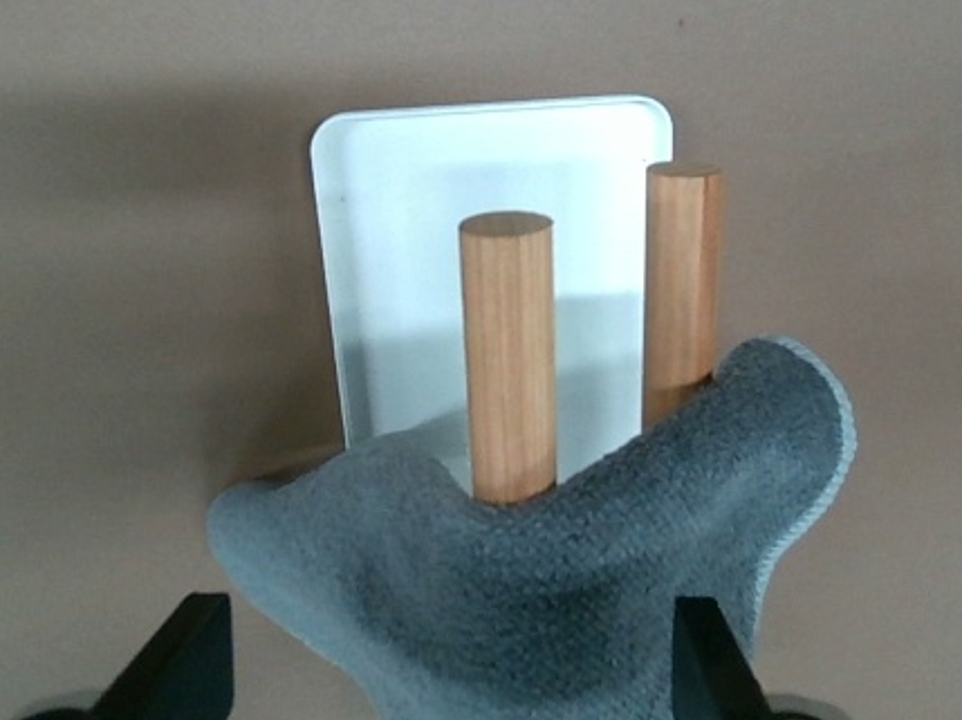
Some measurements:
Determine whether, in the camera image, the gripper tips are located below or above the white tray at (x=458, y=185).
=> Below.
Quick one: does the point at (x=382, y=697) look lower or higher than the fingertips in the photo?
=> Lower.
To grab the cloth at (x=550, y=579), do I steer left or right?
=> Right.
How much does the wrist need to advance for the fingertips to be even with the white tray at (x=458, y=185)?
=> 100 millimetres.
